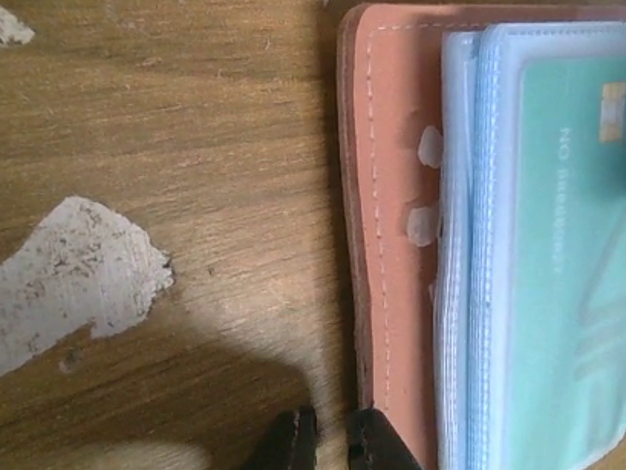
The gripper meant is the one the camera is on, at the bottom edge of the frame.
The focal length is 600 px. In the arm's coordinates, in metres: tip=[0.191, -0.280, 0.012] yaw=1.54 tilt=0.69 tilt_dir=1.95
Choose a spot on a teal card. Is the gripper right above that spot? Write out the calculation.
Teal card: at (597, 121)
Where the gripper would land: (311, 437)
Offset right in the image ≈ 0.055 m
Offset up in the image ≈ 0.050 m
Image right, in the arm's axes = (cos(yaw), sin(yaw)) = (cos(1.54), sin(1.54)) = (0.031, 1.000)
Image up, in the arm's axes = (-sin(yaw), cos(yaw)) = (-1.000, 0.031)
Move = offset right * image right + offset up * image up = 0.055 * (0.031, 1.000) + 0.050 * (-1.000, 0.031) = (-0.048, 0.057) m
New position = tip + move = (0.191, -0.280) + (-0.048, 0.057) = (0.143, -0.223) m
Length of the move = sqrt((-0.048)^2 + 0.057^2) = 0.075 m
Lined up (within 0.02 m)? 0.075 >= 0.02, so no
